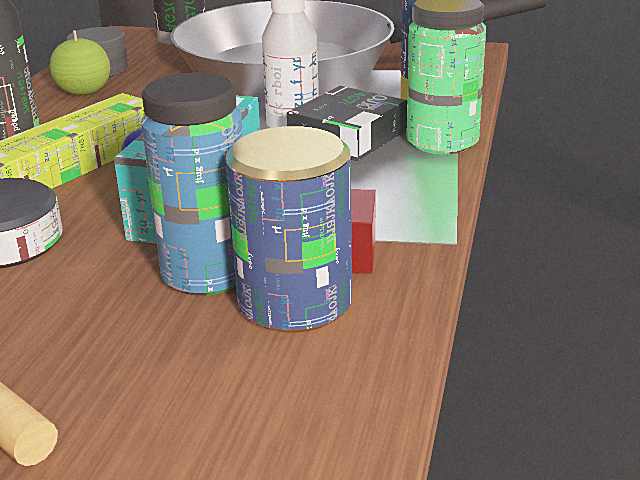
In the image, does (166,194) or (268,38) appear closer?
(166,194)

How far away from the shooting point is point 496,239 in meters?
2.314

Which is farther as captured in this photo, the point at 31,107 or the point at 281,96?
the point at 281,96

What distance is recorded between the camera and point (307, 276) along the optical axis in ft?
1.778

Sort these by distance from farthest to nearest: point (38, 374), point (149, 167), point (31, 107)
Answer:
point (31, 107)
point (149, 167)
point (38, 374)

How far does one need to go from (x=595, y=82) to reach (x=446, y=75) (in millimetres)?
2742

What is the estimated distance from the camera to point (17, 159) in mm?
718

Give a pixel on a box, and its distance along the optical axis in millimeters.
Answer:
[354, 118], 789 millimeters

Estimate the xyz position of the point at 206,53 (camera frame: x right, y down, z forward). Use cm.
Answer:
(-12.8, -21.1, 103.2)

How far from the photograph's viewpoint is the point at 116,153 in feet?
2.626

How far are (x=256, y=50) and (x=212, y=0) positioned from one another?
95.6 cm

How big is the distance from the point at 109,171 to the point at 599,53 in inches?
124.58

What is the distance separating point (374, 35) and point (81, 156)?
1.294ft

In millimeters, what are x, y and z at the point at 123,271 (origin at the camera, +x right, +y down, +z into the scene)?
(-137, 22, 635)

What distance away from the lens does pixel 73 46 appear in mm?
920

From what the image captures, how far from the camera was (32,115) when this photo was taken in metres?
0.784

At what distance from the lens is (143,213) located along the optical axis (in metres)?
0.655

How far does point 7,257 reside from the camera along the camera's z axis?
63.6cm
